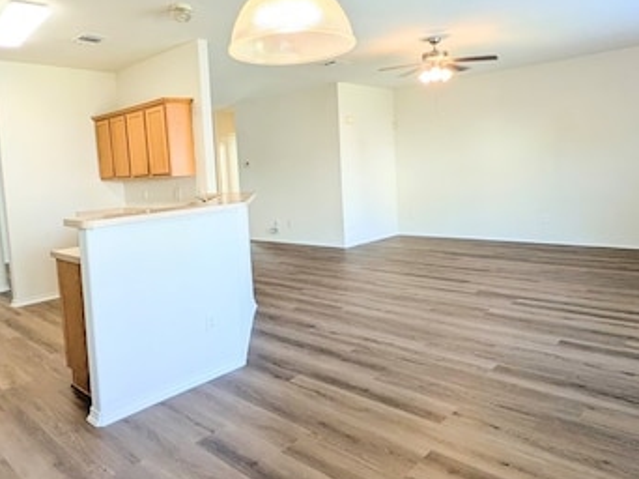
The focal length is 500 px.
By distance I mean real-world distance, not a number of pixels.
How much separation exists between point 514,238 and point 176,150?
5.64m

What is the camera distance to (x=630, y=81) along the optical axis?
22.5 ft

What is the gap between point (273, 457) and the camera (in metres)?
2.52

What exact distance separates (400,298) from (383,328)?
0.94 meters

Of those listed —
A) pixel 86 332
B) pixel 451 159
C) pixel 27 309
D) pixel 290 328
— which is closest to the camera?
pixel 86 332

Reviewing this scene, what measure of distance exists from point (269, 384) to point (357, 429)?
77 centimetres

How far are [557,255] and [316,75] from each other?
418 centimetres

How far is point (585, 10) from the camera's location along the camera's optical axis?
4.87 m

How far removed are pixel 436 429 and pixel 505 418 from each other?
0.40 meters

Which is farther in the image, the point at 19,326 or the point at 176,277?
the point at 19,326

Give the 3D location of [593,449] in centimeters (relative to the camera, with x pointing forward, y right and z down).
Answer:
(256, 128, 98)

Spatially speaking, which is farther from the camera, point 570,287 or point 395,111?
point 395,111

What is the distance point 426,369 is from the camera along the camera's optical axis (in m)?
3.48

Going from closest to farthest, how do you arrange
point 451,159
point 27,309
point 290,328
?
point 290,328
point 27,309
point 451,159

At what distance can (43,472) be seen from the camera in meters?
2.40

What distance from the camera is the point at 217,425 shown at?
2.82 metres

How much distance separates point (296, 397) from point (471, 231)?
6.18 m

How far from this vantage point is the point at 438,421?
2.83 m

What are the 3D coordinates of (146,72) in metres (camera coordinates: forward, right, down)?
(5.51, -2.03, -1.96)

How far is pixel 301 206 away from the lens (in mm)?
8676

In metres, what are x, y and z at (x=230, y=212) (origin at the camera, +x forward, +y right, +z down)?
(3.59, -0.67, -0.21)

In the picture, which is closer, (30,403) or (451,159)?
(30,403)

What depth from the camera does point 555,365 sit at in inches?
137
